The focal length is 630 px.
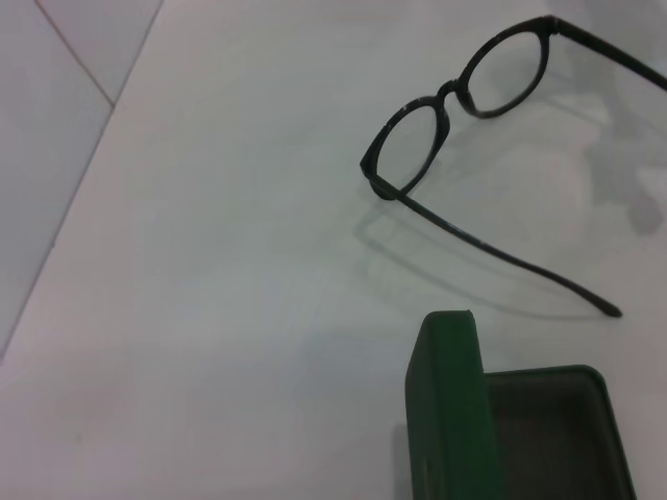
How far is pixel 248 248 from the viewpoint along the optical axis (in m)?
0.390

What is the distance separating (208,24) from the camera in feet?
1.828

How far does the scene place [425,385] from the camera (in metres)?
0.231

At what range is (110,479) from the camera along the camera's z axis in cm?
32.7

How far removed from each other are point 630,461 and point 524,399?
0.151 ft

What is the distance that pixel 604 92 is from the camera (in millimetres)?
378

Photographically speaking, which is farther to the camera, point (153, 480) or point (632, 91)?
point (632, 91)

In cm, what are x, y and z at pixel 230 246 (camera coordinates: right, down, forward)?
(-6.0, -0.4, 39.6)

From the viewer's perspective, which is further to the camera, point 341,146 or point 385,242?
point 341,146

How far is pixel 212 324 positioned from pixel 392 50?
0.240 m

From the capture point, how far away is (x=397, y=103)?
16.81 inches

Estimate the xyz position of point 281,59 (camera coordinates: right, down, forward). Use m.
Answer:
(-0.035, -0.151, 0.495)

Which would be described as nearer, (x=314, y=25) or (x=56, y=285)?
(x=56, y=285)

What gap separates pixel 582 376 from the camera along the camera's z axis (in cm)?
26.8

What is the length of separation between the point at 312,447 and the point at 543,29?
0.983 feet

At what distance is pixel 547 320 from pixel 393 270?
8.5 cm

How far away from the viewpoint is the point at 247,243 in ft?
1.291

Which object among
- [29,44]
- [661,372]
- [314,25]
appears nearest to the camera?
[661,372]

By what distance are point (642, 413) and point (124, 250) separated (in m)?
0.314

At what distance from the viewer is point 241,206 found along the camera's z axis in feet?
1.357

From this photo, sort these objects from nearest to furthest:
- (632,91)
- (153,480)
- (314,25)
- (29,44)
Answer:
1. (153,480)
2. (632,91)
3. (29,44)
4. (314,25)

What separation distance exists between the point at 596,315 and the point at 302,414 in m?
0.148

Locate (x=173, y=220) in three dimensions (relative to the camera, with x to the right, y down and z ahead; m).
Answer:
(-0.102, -0.022, 0.425)
